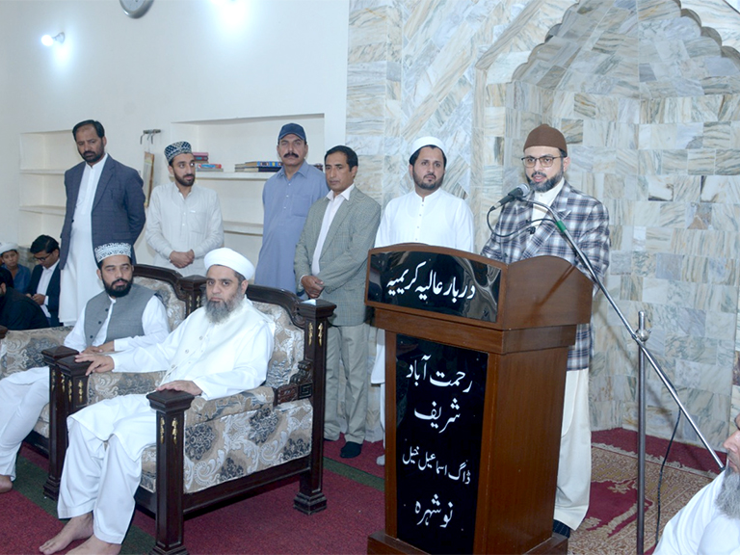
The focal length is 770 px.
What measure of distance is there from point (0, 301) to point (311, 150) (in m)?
2.52

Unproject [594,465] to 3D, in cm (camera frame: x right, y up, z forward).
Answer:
(121, -102, 409)

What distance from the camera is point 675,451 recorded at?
437cm

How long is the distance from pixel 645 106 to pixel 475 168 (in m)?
1.29

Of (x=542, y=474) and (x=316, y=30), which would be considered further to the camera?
(x=316, y=30)

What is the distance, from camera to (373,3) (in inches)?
177

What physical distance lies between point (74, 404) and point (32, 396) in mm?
450

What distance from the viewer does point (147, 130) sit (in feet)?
21.1

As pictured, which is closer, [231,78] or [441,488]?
[441,488]

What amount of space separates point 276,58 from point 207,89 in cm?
88

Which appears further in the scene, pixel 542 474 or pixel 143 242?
pixel 143 242

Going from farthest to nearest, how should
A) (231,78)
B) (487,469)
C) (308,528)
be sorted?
(231,78) → (308,528) → (487,469)

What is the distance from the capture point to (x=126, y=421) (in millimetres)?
2941

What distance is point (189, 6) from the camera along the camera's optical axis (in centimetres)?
603

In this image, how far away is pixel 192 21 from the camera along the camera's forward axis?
6000mm

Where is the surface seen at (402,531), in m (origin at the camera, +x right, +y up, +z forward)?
(0.11, -0.87, 2.61)

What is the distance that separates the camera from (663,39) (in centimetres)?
427

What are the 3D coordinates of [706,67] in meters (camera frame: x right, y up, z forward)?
(1.90, 1.18, 4.26)

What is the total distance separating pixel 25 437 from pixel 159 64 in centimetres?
365

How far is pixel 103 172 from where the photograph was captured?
488cm

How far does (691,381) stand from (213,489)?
304cm

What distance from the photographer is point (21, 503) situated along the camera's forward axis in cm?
343

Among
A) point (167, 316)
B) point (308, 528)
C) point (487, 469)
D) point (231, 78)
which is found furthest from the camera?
point (231, 78)
